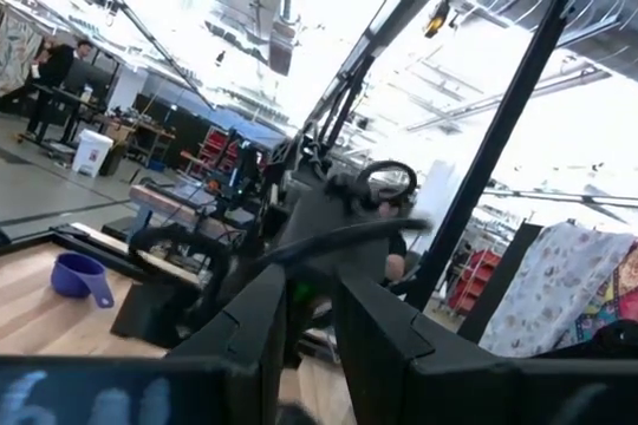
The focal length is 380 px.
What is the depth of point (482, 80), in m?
3.985
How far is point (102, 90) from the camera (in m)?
5.356
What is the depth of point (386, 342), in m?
0.066
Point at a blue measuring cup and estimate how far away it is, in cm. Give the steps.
Pixel: (79, 275)
Edges: (54, 269), (108, 286)
Apparent size = sqrt((108 - 54)**2 + (286 - 269)**2) = 57 px
Real size ~ 8.6 cm
Depth = focal length * real size / apparent size = 380 * 8.6 / 57 = 57.3 cm
